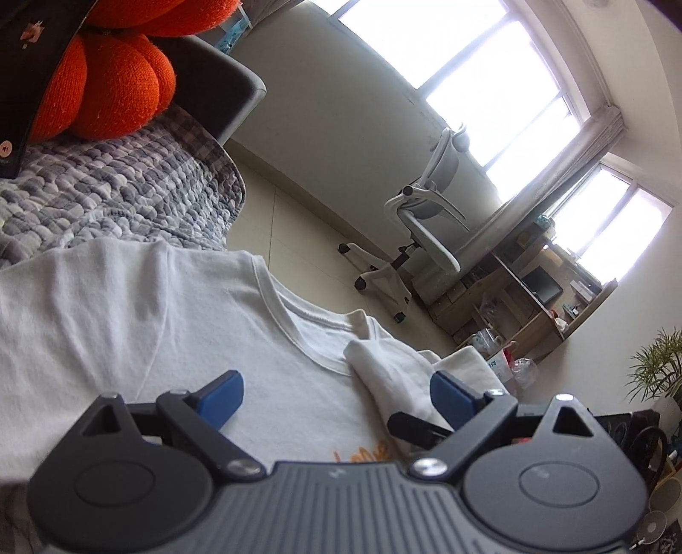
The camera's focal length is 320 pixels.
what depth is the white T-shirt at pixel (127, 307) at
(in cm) 13.5 centimetres.
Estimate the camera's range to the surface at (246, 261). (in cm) 22.0 centimetres.
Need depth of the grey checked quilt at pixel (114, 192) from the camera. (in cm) 21.7 centimetres.
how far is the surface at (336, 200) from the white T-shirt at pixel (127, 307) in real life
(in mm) 2090 millimetres.
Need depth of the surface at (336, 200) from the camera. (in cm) 210.9 centimetres.
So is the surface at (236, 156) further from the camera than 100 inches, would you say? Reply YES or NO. NO.
